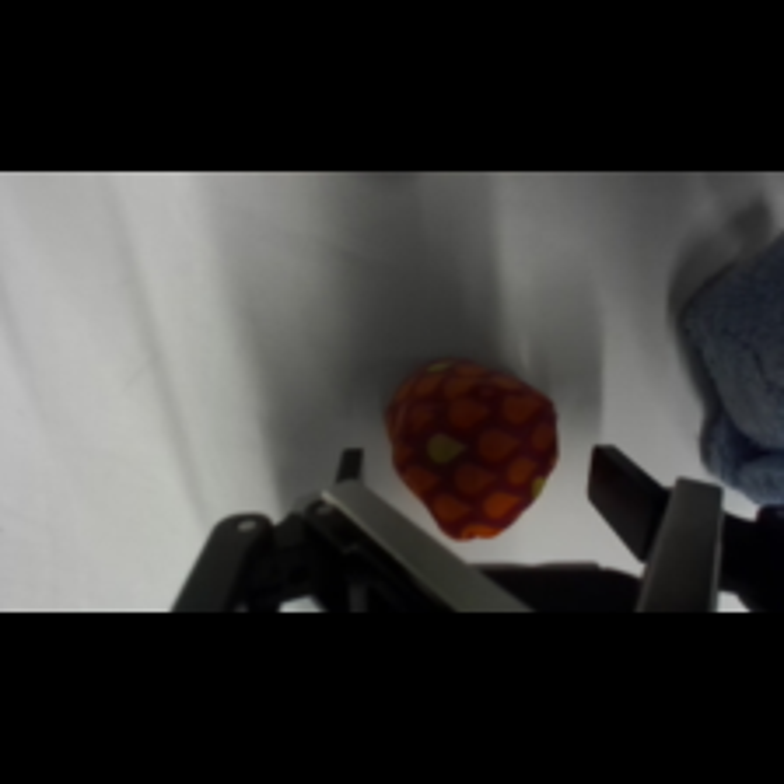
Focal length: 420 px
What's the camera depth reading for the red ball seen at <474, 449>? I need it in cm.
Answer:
That's 15.6cm.
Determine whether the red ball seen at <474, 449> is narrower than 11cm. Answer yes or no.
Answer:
Yes.
